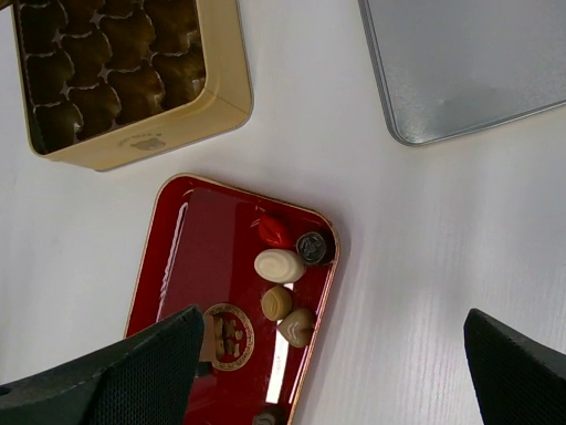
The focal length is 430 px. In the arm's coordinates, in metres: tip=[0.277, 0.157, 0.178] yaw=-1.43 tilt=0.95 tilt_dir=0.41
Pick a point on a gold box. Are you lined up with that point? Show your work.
Gold box: at (221, 107)
Going straight down, the gripper lands at: (419, 297)
Error right in the picture: about -0.136 m
Error up in the picture: about 0.136 m
Picture right, in the arm's axes = (cos(yaw), sin(yaw)) = (cos(-1.43), sin(-1.43)) = (0.140, -0.990)
Picture up, in the arm's axes = (-sin(yaw), cos(yaw)) = (0.990, 0.140)
Move = error right * picture right + error up * picture up = -0.136 * (0.140, -0.990) + 0.136 * (0.990, 0.140) = (0.116, 0.154) m
Goal = tip + move = (0.277, 0.157) + (0.116, 0.154) = (0.393, 0.311) m
Length of the move = sqrt(0.116^2 + 0.154^2) = 0.193 m
Lined up (within 0.02 m)? 0.193 >= 0.02, so no
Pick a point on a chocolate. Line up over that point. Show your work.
Chocolate: at (314, 246)
Going straight down, the gripper lands at: (419, 297)
Error right in the picture: about -0.072 m
Error up in the picture: about 0.035 m
Picture right, in the arm's axes = (cos(yaw), sin(yaw)) = (cos(-1.43), sin(-1.43)) = (0.140, -0.990)
Picture up, in the arm's axes = (-sin(yaw), cos(yaw)) = (0.990, 0.140)
Move = error right * picture right + error up * picture up = -0.072 * (0.140, -0.990) + 0.035 * (0.990, 0.140) = (0.025, 0.076) m
Goal = tip + move = (0.277, 0.157) + (0.025, 0.076) = (0.302, 0.233) m
Length of the move = sqrt(0.025^2 + 0.076^2) = 0.080 m
Lined up before moving (within 0.02 m)? 0.080 >= 0.02, so no
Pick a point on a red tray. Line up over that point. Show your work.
Red tray: at (203, 244)
Going straight down, the gripper lands at: (419, 297)
Error right in the picture: about -0.178 m
Error up in the picture: about 0.040 m
Picture right, in the arm's axes = (cos(yaw), sin(yaw)) = (cos(-1.43), sin(-1.43)) = (0.140, -0.990)
Picture up, in the arm's axes = (-sin(yaw), cos(yaw)) = (0.990, 0.140)
Move = error right * picture right + error up * picture up = -0.178 * (0.140, -0.990) + 0.040 * (0.990, 0.140) = (0.015, 0.182) m
Goal = tip + move = (0.277, 0.157) + (0.015, 0.182) = (0.292, 0.339) m
Length of the move = sqrt(0.015^2 + 0.182^2) = 0.183 m
Lined up before moving (within 0.02 m)? 0.183 >= 0.02, so no
